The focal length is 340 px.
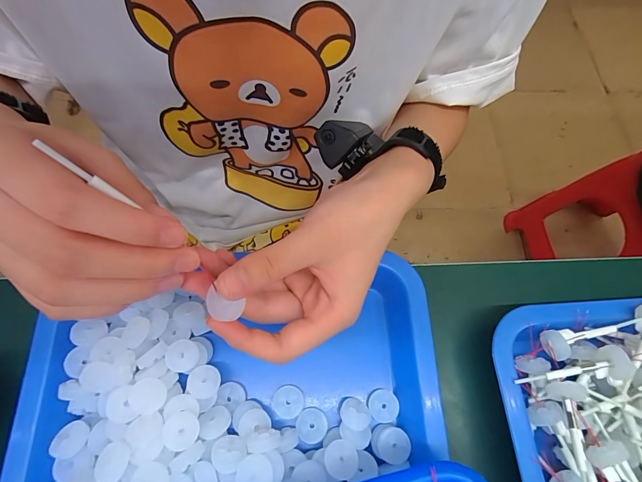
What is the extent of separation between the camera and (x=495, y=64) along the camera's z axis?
0.998 ft

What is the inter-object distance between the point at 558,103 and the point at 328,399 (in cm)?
164.0

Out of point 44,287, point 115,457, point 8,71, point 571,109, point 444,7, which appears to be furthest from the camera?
point 571,109

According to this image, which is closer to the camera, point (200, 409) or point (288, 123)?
point (200, 409)

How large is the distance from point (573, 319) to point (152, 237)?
277 millimetres

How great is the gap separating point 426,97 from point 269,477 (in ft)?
1.05

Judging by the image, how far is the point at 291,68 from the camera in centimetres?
27.4

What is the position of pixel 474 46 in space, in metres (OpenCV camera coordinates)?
(0.124, -0.157, 0.276)

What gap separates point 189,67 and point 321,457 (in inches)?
11.66

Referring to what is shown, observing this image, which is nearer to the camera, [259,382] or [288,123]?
[259,382]

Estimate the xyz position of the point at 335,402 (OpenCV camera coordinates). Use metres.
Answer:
(0.010, 0.116, 0.244)

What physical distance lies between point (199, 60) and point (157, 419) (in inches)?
9.96

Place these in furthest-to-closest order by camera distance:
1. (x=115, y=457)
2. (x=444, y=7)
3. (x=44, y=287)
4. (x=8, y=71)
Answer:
1. (x=8, y=71)
2. (x=444, y=7)
3. (x=115, y=457)
4. (x=44, y=287)

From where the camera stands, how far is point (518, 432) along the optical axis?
21.7 cm

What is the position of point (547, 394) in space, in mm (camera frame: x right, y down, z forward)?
(149, 101, 224)

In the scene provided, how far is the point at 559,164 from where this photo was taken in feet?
3.96

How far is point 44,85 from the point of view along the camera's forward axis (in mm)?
290

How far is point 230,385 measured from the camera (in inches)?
9.39

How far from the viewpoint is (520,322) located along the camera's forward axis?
0.24 metres

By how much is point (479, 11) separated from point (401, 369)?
0.27 metres

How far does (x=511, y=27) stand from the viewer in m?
0.29

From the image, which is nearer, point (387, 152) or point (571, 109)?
point (387, 152)

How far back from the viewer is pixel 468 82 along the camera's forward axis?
302mm
